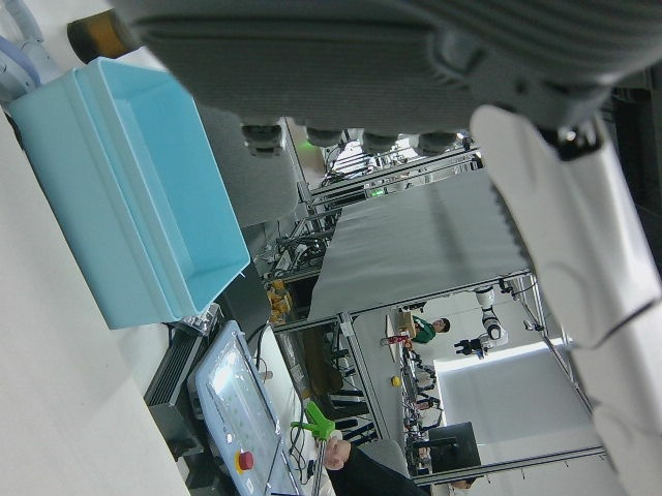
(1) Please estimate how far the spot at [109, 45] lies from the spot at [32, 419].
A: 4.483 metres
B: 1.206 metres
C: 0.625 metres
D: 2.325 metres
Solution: C
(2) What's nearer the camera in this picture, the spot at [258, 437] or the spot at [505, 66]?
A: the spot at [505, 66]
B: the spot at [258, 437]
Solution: A
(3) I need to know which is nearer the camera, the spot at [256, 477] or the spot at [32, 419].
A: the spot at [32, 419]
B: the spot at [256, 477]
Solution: A
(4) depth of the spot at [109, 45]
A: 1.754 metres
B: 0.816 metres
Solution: B
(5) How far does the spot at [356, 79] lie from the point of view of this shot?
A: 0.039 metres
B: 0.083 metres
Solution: B
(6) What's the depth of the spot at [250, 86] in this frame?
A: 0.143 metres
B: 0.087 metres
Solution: B
